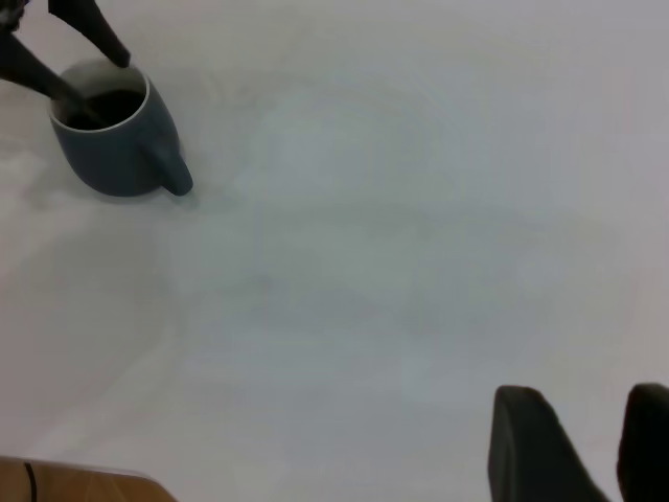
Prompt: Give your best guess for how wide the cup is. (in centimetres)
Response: 9.3

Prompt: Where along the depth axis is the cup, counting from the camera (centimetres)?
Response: 52.7

